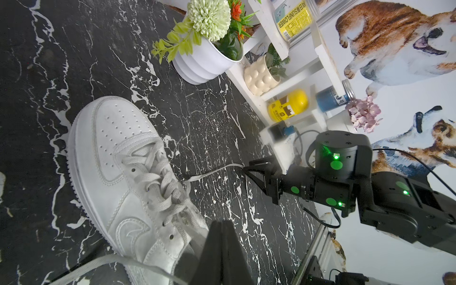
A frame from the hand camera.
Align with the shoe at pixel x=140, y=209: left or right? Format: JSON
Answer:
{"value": "left"}
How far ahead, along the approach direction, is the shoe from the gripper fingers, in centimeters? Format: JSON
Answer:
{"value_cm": 5.3}
